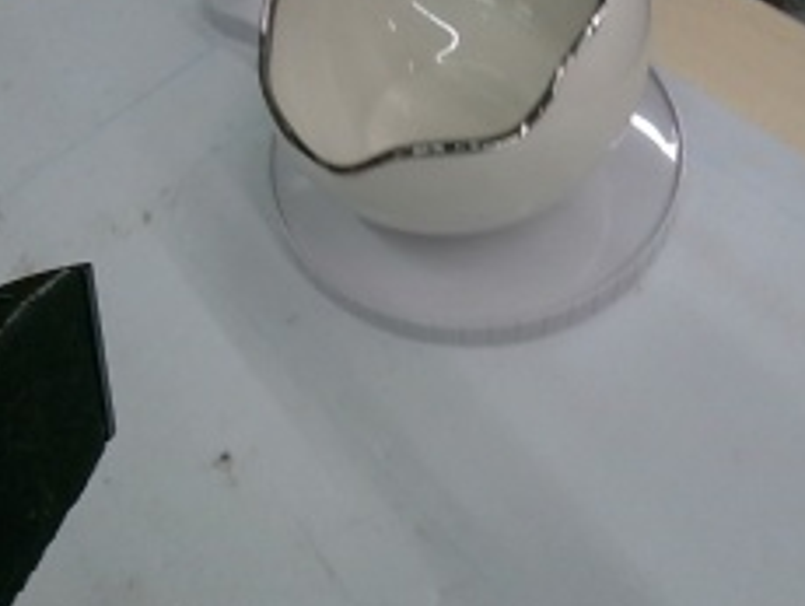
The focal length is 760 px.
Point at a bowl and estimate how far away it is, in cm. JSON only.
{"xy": [456, 61], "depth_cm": 32.1}
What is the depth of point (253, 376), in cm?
28.5
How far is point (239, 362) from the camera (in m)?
0.289
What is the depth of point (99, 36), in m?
0.387
